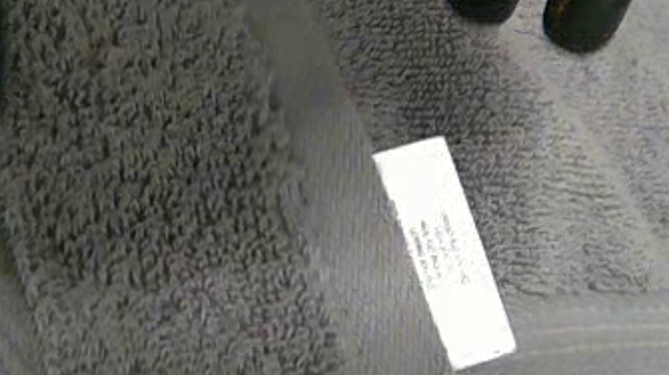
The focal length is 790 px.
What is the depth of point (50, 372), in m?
0.120
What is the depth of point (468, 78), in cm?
19.6
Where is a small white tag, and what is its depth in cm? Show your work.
Pixel: (420, 180)
Edges: (409, 147), (483, 360)
Size in pixels = √((483 − 409)² + (360 − 147)²) = 225 px
Actual size ≈ 5.0 cm
Distance from the camera = focal length × actual size ÷ size in pixels = 790 × 5.0 ÷ 225 = 17.6 cm
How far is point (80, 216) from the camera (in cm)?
12.8
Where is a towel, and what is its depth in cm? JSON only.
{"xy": [92, 280], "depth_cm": 12.6}
